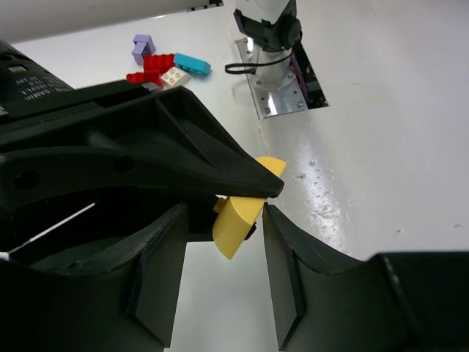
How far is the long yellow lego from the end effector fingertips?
~1.4 cm

